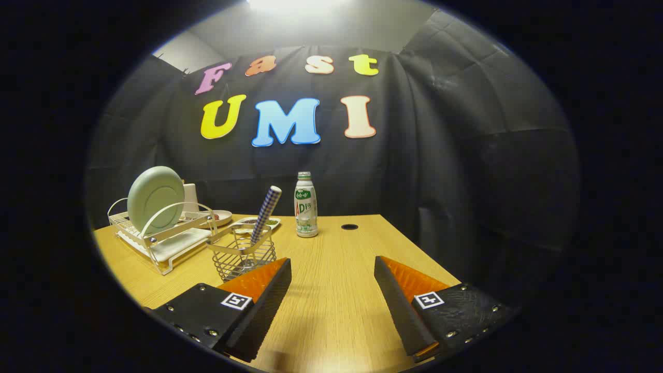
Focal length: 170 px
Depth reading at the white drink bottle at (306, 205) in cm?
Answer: Approximately 44.3 centimetres.
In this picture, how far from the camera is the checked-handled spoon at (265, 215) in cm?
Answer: 18.1 centimetres, roughly.
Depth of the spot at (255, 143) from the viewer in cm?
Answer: Somewhere near 77.8 centimetres.
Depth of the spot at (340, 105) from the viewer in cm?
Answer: Its depth is about 83.4 centimetres.
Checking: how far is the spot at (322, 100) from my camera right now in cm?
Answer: That's 82.1 centimetres.
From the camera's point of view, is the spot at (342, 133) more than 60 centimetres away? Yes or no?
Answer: Yes.
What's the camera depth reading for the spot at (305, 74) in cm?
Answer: Roughly 79.6 centimetres.
